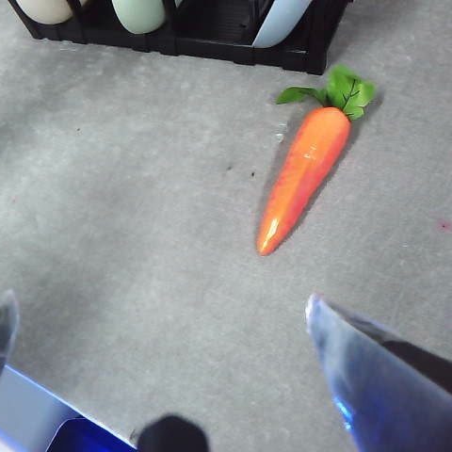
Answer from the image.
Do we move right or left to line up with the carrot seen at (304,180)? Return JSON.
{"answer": "right"}
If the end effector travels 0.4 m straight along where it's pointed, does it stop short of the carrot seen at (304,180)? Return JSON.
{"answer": false}
